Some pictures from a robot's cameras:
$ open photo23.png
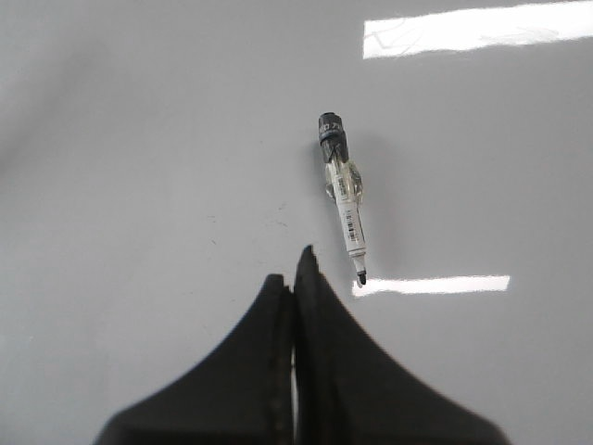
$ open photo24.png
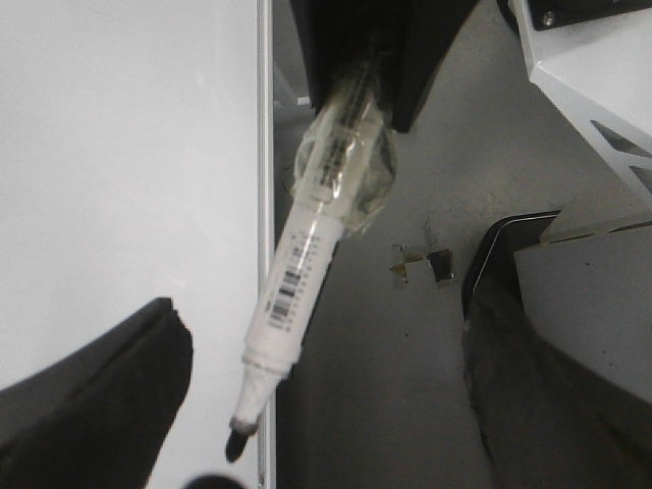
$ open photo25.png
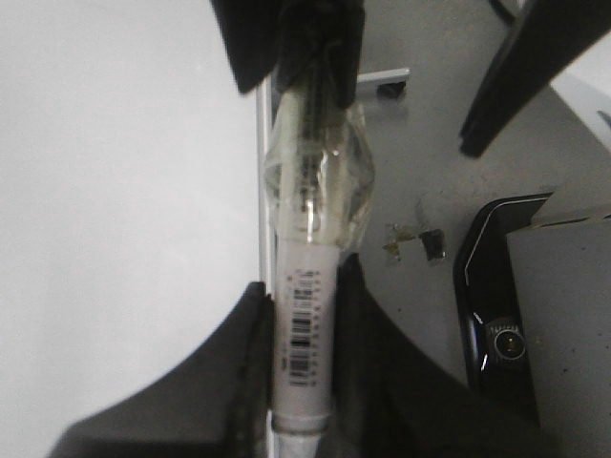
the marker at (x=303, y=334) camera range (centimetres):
11
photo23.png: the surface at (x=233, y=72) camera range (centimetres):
41
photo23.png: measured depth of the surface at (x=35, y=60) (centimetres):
42
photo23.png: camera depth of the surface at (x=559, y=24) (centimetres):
40
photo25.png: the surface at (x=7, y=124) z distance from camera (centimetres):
29
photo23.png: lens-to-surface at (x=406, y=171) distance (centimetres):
37
